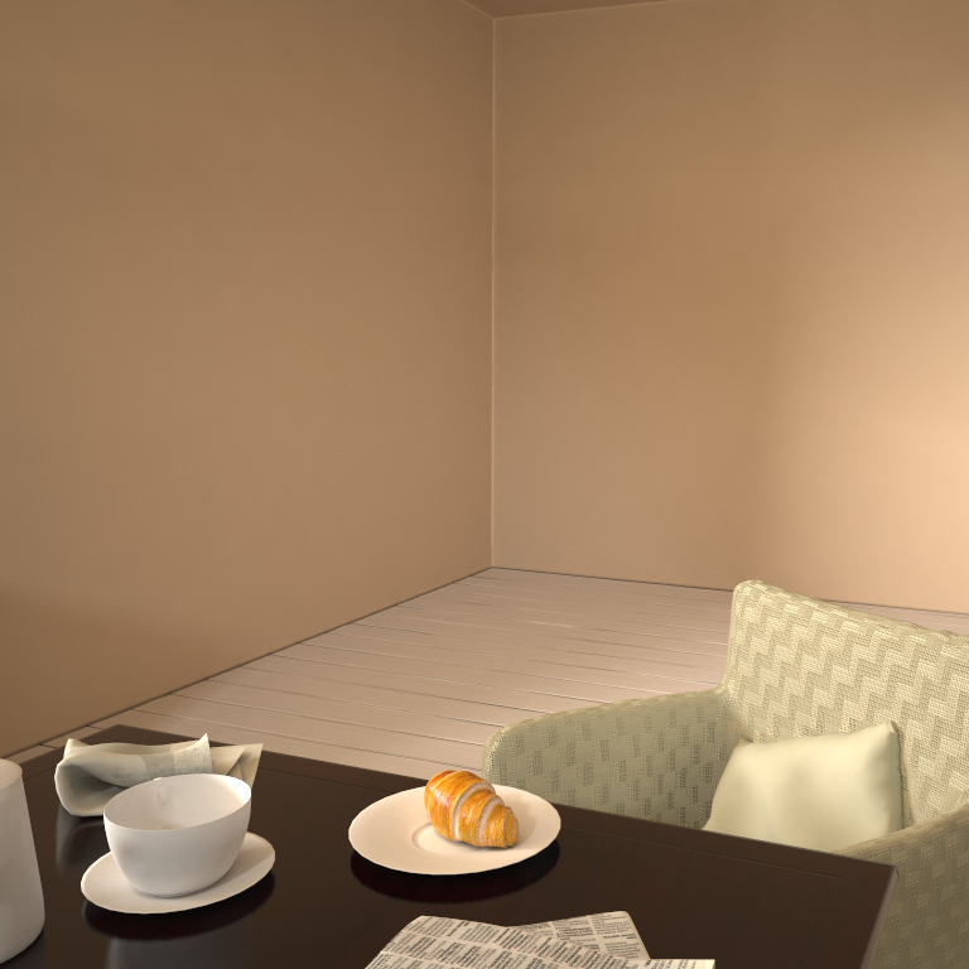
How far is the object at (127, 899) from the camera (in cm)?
95.6
